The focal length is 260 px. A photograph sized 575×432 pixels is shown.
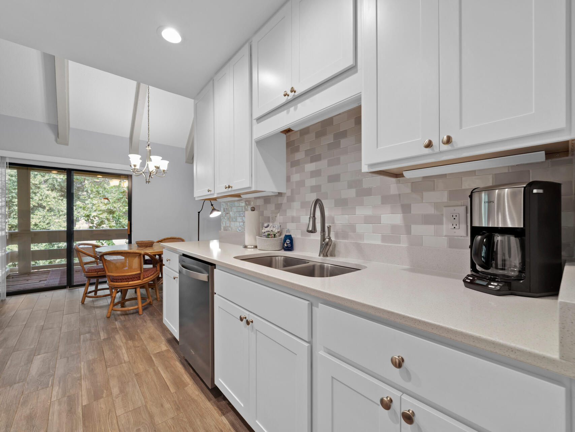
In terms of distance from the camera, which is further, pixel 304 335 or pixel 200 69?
pixel 200 69

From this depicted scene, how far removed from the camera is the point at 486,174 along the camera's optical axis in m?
1.08

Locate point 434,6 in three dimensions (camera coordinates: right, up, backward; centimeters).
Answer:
(51, 73, -88)

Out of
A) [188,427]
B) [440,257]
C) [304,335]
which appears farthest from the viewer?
[188,427]

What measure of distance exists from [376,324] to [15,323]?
13.0ft

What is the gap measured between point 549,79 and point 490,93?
13cm

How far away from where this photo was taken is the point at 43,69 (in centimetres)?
355

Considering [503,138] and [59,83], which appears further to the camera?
[59,83]

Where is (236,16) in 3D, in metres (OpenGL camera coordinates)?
(-0.32, 1.25, -1.60)

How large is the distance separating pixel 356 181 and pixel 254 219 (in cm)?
97

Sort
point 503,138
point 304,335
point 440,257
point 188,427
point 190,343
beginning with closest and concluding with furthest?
point 503,138
point 304,335
point 440,257
point 188,427
point 190,343

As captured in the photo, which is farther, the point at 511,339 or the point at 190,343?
the point at 190,343

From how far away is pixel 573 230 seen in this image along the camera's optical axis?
0.89m

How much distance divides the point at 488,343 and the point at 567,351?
115mm

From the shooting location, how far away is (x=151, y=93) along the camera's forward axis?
14.0 feet

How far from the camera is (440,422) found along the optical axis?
2.03 feet

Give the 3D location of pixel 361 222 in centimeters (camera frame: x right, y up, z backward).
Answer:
(45, -4, -156)

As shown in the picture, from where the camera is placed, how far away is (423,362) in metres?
0.65

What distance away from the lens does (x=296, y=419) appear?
3.38ft

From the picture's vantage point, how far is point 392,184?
1398mm

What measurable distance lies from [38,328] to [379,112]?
382 cm

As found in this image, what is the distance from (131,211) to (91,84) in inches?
88.4

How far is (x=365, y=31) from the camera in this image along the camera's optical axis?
1.08m
